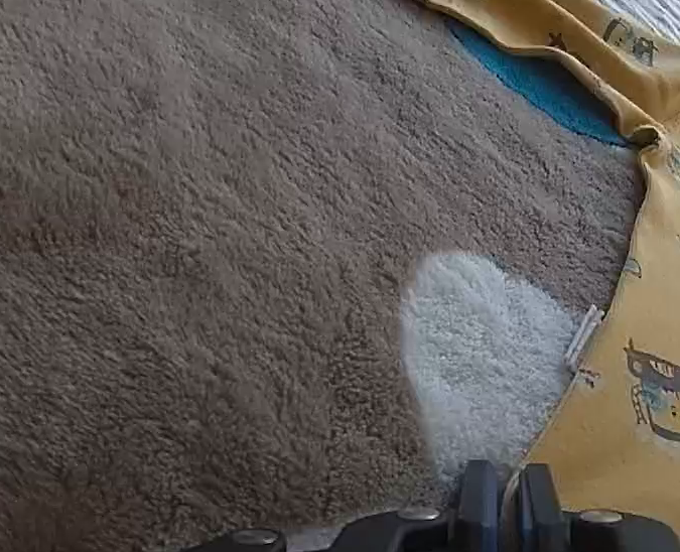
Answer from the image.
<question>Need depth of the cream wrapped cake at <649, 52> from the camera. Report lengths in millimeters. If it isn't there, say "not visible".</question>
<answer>not visible</answer>
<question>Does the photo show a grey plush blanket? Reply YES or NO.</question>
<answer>YES</answer>
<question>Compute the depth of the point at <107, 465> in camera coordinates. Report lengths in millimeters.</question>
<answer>116</answer>
